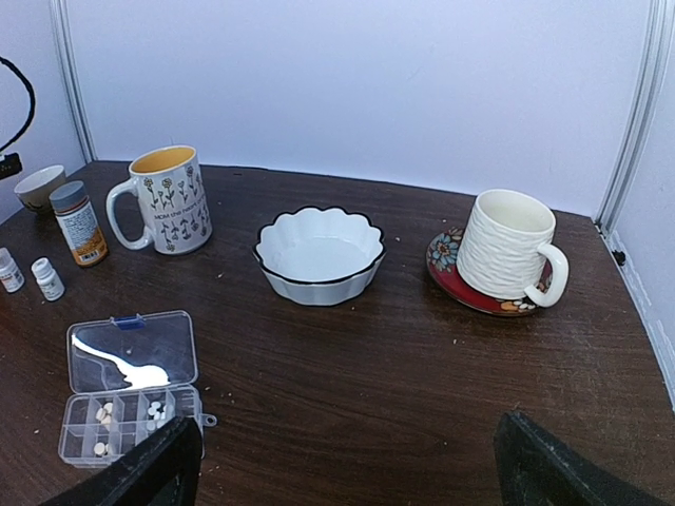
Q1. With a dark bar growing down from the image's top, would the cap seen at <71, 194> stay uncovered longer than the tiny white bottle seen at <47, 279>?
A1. no

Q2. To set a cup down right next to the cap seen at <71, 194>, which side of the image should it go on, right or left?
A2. left

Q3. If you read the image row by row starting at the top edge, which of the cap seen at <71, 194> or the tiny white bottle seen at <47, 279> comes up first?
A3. the cap

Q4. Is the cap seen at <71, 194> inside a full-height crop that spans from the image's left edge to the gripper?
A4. yes

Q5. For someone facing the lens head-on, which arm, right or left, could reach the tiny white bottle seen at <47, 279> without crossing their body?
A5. right

